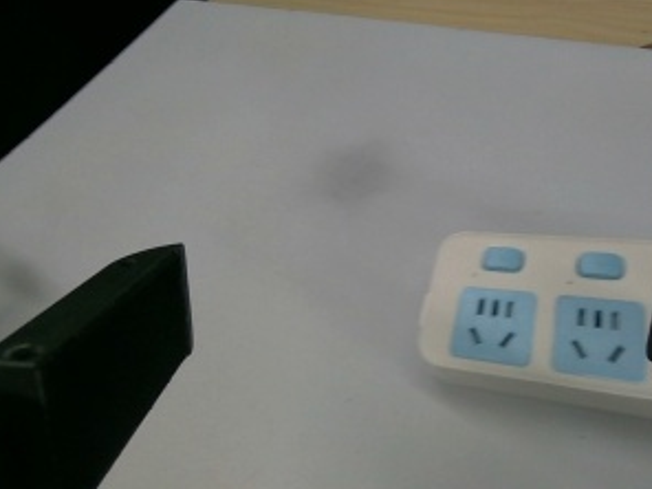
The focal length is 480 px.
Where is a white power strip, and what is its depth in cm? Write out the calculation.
Pixel: (540, 300)
Edge pixels: (623, 411), (632, 241)
Size in pixels = √((632 - 623)² + (411 - 241)²) = 170 px
Actual size ≈ 7.1 cm
Distance = focal length × actual size / size in pixels = 480 × 7.1 / 170 = 20.0 cm
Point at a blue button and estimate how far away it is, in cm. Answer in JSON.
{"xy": [505, 258], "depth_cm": 22.3}
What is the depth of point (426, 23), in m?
0.43
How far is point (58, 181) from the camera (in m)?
0.45
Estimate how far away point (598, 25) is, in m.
0.36
